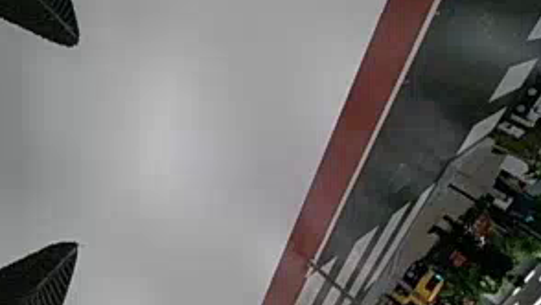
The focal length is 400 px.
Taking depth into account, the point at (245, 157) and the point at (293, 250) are 2.90 m apart.
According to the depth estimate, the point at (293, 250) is 3.21 m from the camera.
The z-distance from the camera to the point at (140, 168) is 0.31 m.
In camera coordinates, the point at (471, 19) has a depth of 3.34 m.
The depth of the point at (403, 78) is 2.95 m.
